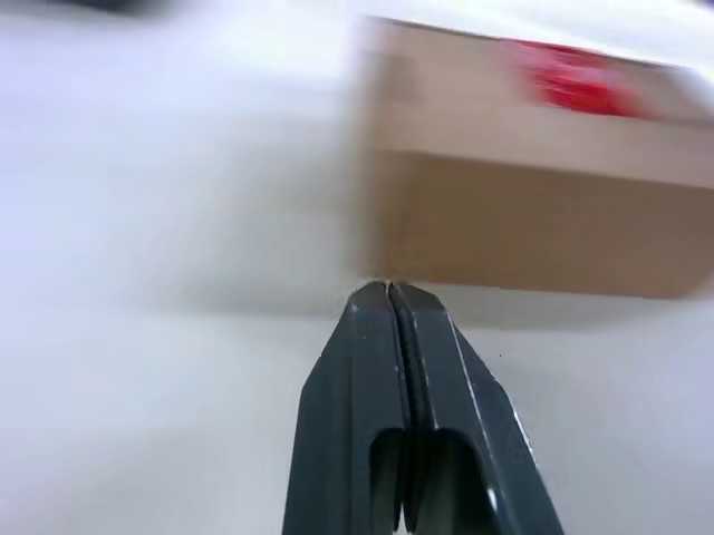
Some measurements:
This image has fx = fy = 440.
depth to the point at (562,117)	14 cm
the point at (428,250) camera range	14 cm
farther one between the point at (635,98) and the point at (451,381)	the point at (635,98)
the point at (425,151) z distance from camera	12 cm
